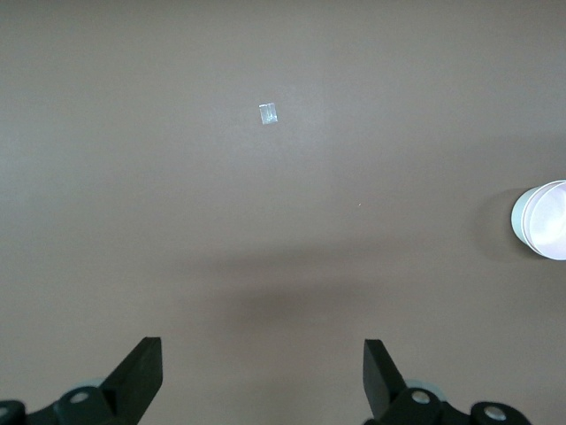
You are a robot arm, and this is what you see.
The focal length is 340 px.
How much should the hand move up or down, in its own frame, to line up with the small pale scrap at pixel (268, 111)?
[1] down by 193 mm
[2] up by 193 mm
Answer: [2]
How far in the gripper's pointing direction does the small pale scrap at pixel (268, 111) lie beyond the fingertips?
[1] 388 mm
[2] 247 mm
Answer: [1]
